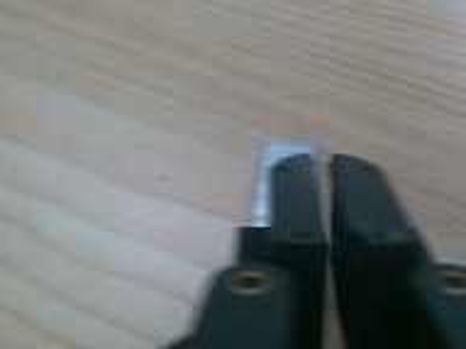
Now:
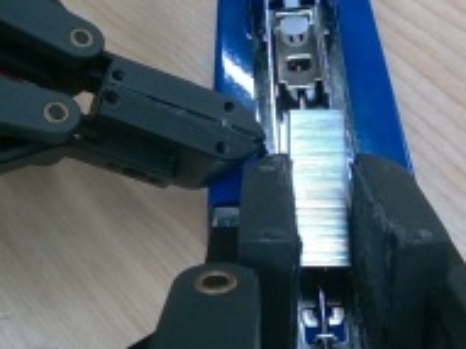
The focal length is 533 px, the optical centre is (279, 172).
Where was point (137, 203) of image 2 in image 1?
out of view
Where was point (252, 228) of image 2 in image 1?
on the gripper
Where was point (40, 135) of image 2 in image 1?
out of view
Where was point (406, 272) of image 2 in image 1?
on the gripper
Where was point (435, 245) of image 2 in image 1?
on the gripper
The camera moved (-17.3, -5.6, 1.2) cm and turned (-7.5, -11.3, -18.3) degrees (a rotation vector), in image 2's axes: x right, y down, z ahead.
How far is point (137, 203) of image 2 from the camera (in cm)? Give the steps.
Same point in image 1: out of view, so can't triangulate
Estimated depth: about 15.8 cm
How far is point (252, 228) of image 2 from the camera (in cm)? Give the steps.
Same point in image 1: it moves with the camera, so can't triangulate
Estimated depth: about 7.6 cm
